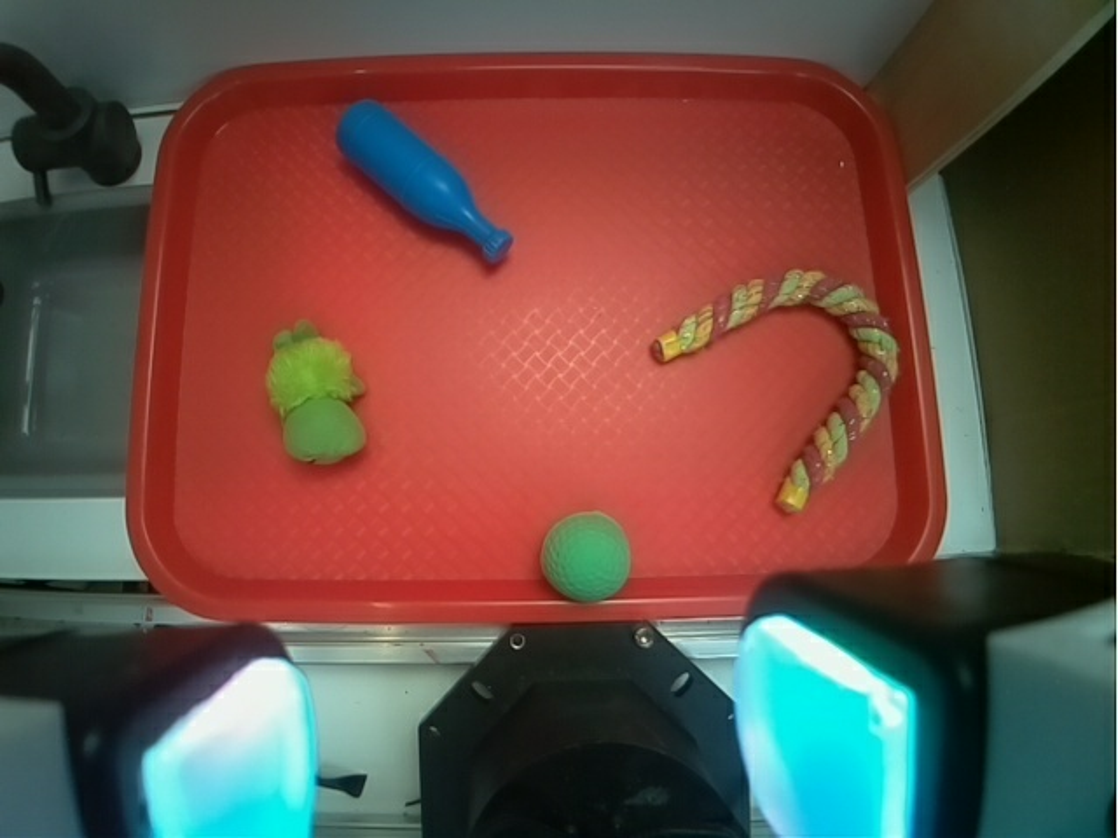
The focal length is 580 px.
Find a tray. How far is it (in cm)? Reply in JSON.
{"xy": [524, 367], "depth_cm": 29.0}
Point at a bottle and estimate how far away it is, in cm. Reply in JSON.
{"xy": [414, 175], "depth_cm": 28.1}
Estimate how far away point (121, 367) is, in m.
0.303
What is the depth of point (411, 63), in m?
0.305
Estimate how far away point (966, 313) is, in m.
0.294
